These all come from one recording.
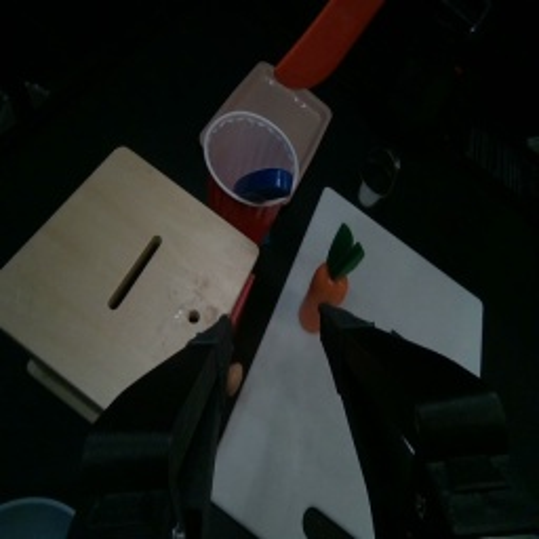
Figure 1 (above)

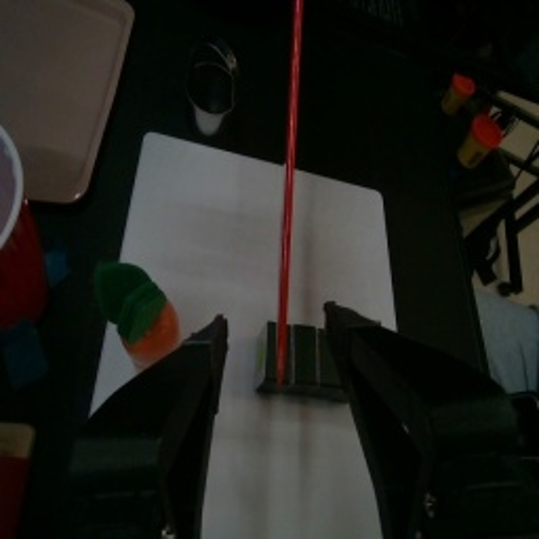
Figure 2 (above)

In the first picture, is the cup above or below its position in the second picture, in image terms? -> Below
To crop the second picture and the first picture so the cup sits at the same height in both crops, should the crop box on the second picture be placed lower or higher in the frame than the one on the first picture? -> Higher
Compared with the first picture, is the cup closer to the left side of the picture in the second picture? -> Yes
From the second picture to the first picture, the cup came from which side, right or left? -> Left
